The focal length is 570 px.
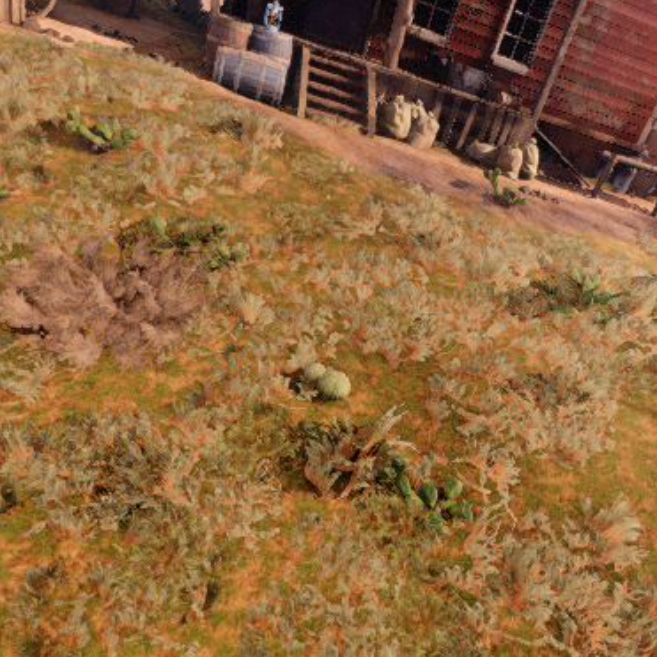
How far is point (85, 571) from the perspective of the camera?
3.08m

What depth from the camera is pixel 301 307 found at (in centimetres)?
502

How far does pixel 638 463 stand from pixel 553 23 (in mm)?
11065

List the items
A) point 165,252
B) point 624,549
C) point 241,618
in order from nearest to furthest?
point 241,618
point 624,549
point 165,252

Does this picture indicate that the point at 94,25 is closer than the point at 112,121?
No

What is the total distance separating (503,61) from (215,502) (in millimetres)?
11963

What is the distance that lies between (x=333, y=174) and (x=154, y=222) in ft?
8.38

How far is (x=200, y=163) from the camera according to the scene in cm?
626

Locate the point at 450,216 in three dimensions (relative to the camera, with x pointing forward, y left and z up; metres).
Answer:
(6.81, -1.50, 1.34)

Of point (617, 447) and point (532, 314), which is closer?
point (617, 447)

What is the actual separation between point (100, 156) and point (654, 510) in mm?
5975

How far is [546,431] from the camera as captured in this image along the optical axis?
14.3 feet

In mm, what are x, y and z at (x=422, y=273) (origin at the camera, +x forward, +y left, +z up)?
(5769, -984, 555)

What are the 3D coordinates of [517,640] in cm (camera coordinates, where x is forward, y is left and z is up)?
(310, -109, -177)

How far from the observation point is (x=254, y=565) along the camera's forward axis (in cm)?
321

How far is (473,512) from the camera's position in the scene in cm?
371

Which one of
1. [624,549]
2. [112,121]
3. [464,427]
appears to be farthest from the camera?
[112,121]

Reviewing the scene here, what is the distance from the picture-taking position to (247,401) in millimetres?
3973

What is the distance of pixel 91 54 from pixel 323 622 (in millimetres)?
7501

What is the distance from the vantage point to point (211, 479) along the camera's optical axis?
3603 mm

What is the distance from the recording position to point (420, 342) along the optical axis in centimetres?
484

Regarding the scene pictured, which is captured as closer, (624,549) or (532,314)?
(624,549)

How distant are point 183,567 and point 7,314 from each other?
2195 millimetres
